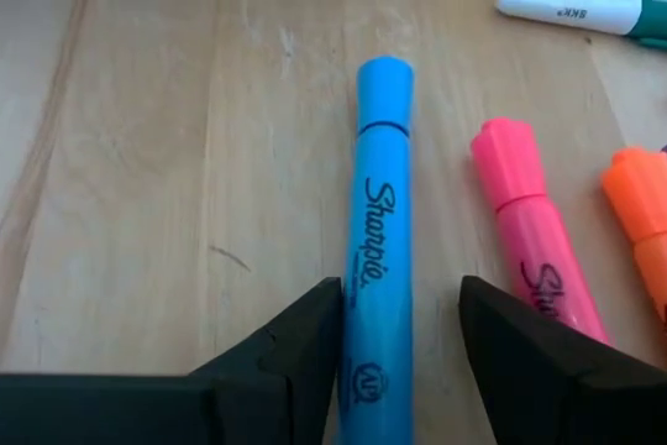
If the pink highlighter located at 531,235 slid steadily rightward across the picture while the blue highlighter located at 379,223 stayed put, would their side-to-side gap shrink at first?
(a) no
(b) yes
a

To tow the pink highlighter located at 531,235 over to the blue highlighter located at 379,223, which way should the robot drag it, right or left?
(a) right
(b) left
b

